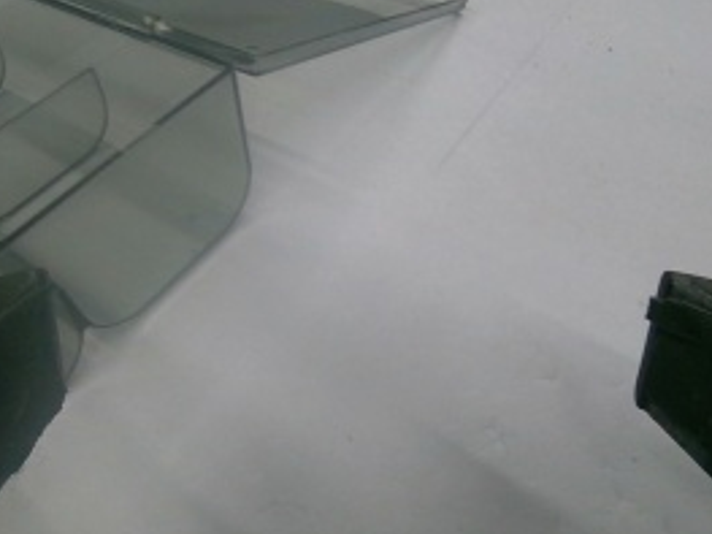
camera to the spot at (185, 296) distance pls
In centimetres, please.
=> 14.7 centimetres
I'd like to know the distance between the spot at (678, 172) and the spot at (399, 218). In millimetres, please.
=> 80 millimetres
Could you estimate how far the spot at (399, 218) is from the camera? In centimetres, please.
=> 16.4 centimetres
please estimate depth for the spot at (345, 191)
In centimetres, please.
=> 17.0 centimetres
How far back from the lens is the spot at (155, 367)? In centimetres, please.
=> 13.5 centimetres
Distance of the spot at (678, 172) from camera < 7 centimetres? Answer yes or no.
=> no
